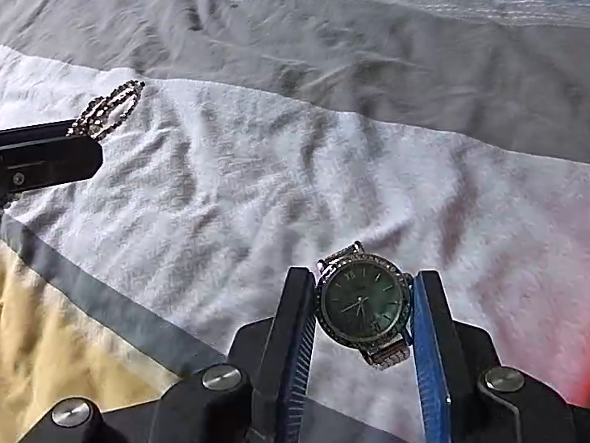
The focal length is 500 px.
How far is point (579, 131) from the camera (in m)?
0.298
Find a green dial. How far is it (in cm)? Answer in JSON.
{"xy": [362, 297], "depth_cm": 11.3}
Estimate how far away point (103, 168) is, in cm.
34.4
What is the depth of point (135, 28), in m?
0.502
